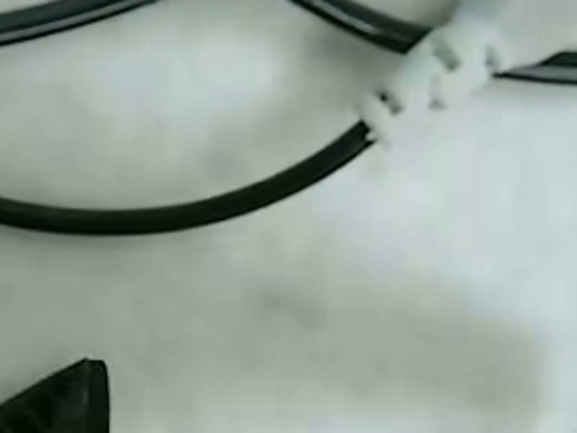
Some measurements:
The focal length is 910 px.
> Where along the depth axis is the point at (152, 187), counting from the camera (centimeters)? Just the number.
11.6
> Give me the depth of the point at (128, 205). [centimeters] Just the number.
11.6
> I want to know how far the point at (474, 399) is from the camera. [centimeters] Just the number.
12.8
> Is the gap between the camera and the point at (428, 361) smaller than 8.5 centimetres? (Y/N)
N
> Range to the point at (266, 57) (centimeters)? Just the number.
11.5
